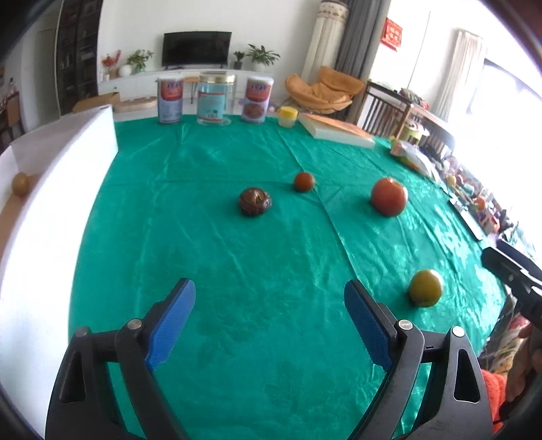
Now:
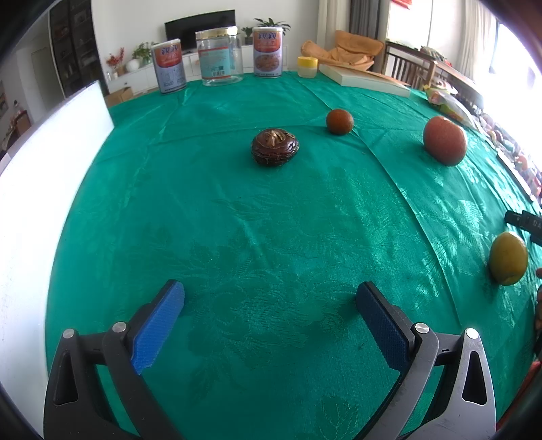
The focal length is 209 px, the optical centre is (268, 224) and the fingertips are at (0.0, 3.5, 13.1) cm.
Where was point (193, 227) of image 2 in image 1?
[199, 255]
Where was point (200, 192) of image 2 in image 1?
[202, 230]
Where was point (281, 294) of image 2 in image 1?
[256, 299]
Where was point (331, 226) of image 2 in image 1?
[287, 261]
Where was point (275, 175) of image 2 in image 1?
[254, 223]
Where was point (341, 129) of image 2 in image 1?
[304, 188]
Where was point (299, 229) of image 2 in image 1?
[267, 261]
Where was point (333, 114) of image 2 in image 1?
[300, 177]
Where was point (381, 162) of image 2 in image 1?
[330, 216]
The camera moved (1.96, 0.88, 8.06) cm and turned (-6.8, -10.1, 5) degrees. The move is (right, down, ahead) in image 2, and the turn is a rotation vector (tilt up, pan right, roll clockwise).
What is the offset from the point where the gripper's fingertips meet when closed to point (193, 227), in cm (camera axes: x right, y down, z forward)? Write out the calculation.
Match in image 1: (199, 255)
Lens distortion: small
Corrected for the turn = (199, 255) rotated by (6.8, 10.1, -5) degrees = (240, 233)
Disparity in x = 240 - 193 = 47 px
Pixels from centre = 240 - 268 = -28 px
Depth = (focal length * move right - pixels from centre * move ahead) / disparity = (209 * 1.96 - (-28) * 8.06) / 47 = (409.64 - (-225.68)) / 47 = 635.32 / 47 = 13.5 cm
Right of the camera: about -5.0 cm
Down from the camera: about 0.2 cm
Offset = (right, down, depth) - fingertips = (-5.0, 0.2, 13.5) - (0.0, 3.5, 13.1) = (-5.0, -3.3, 0.4) cm
If I closed now, would that point be between the fingertips? no
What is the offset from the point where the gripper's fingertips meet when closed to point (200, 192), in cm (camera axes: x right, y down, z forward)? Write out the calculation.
Match in image 1: (202, 230)
Lens distortion: small
Corrected for the turn = (202, 230) rotated by (6.8, 10.1, -5) degrees = (240, 209)
Disparity in x = 240 - 200 = 40 px
Pixels from centre = 240 - 268 = -28 px
Depth = (focal length * move right - pixels from centre * move ahead) / disparity = (209 * 1.96 - (-28) * 8.06) / 40 = (409.64 - (-225.68)) / 40 = 635.32 / 40 = 15.9 cm
Right of the camera: about -5.4 cm
Down from the camera: about -2.6 cm
Offset = (right, down, depth) - fingertips = (-5.4, -2.6, 15.9) - (0.0, 3.5, 13.1) = (-5.4, -6.1, 2.8) cm
If I closed now, would that point be between the fingertips? no
